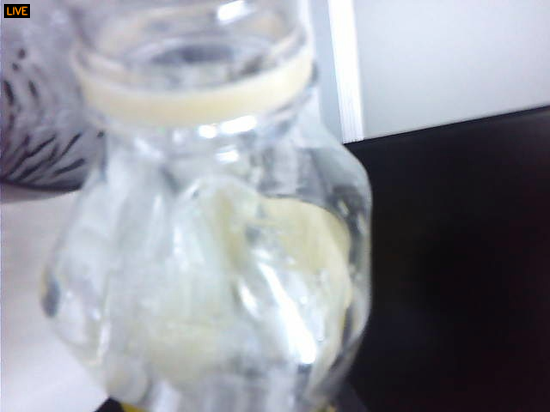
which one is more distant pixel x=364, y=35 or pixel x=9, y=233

pixel x=364, y=35

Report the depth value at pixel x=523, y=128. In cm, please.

approximately 20.9 centimeters

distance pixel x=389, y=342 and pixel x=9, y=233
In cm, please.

approximately 20.7 centimeters

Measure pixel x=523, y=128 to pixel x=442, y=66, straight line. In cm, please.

approximately 13.0 centimeters

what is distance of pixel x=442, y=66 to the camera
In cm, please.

approximately 31.8 centimeters

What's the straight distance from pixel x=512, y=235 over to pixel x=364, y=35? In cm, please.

approximately 21.9 centimeters

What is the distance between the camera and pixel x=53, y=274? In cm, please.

approximately 17.3 centimeters

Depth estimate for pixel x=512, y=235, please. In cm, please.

approximately 21.1 centimeters

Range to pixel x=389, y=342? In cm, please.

approximately 23.8 centimeters

